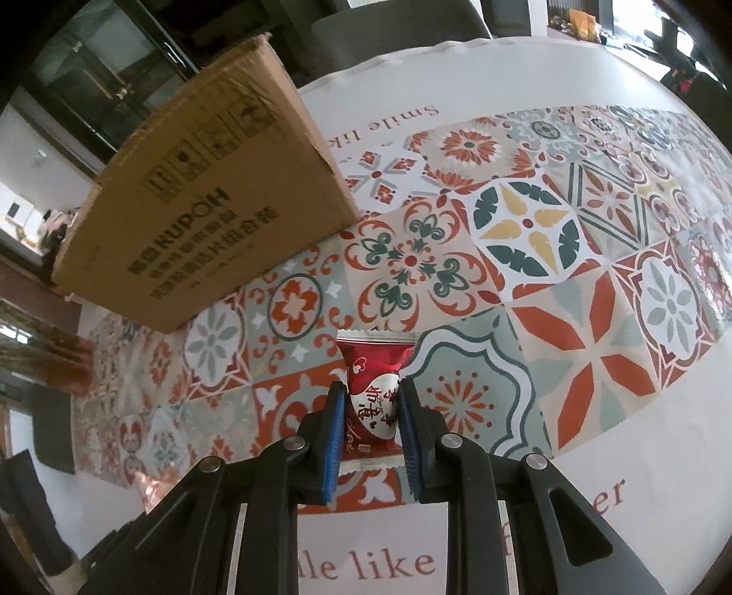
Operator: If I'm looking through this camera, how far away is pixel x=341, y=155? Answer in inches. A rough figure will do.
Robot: Somewhere near 10 in.
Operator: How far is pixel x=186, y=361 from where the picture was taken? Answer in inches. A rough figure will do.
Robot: Approximately 9 in.
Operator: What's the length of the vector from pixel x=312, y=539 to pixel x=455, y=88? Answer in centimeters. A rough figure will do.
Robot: Approximately 47 cm.
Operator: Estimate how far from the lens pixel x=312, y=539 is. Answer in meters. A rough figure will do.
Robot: Estimated at 0.14 m.
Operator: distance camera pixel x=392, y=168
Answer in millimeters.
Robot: That's 227 mm.
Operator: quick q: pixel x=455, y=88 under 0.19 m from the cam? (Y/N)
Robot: N
